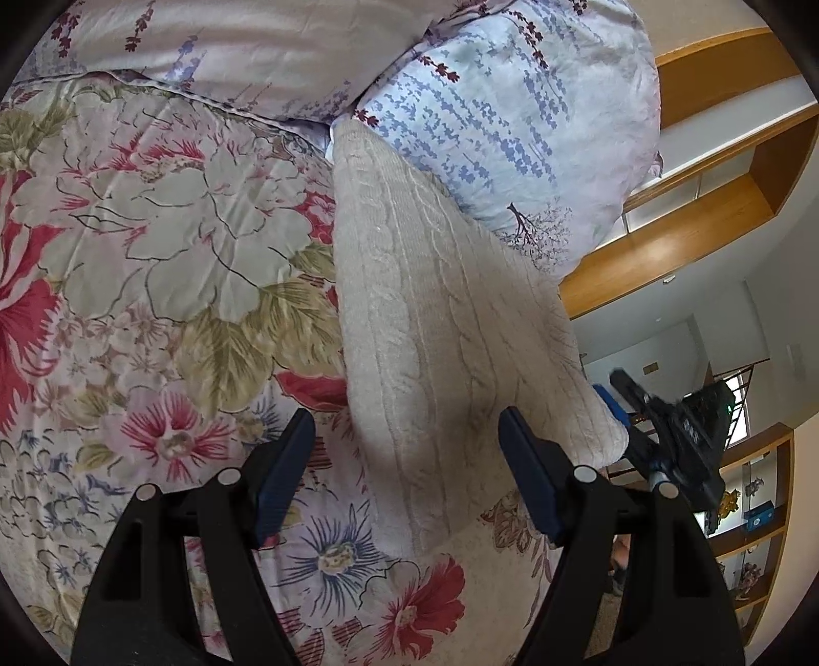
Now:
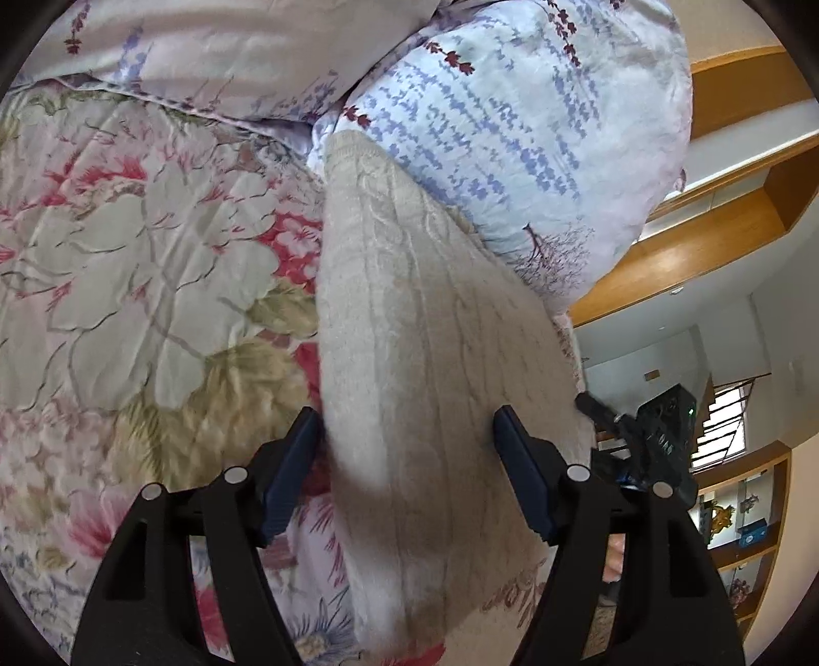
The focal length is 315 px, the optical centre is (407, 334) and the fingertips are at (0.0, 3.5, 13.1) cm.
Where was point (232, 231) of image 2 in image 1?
[275, 201]
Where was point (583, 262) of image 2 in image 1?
[564, 239]
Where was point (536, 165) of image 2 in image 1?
[514, 153]
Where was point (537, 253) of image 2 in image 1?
[521, 230]
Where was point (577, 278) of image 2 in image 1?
[560, 255]
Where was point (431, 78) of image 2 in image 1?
[425, 85]
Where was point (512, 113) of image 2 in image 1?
[492, 111]
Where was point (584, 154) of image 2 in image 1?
[556, 142]
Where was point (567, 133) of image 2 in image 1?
[539, 126]
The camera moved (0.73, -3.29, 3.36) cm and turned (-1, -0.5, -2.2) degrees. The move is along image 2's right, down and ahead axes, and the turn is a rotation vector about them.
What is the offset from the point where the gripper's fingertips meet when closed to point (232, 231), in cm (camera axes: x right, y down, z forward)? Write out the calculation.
In image 1: (275, 201)
Lens distortion: too large to triangulate
Depth by eye ≈ 11.3 cm
Right of the camera ≈ -7.4 cm
Down from the camera ≈ -4.4 cm
Offset = (right, down, depth) − fingertips = (-7.4, -4.4, 11.3) − (0.0, 3.5, 13.1) = (-7.4, -7.9, -1.8) cm
Is that point where the fingertips would close? no
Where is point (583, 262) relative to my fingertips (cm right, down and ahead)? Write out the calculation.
In image 1: (564, 239)
Lens distortion: too large to triangulate
Depth by eye ≈ 28.2 cm
Right of the camera ≈ 18.2 cm
Down from the camera ≈ -7.4 cm
Offset = (right, down, depth) − fingertips = (18.2, -7.4, 28.2) − (0.0, 3.5, 13.1) = (18.2, -10.9, 15.1) cm
Is that point where the fingertips would close? no
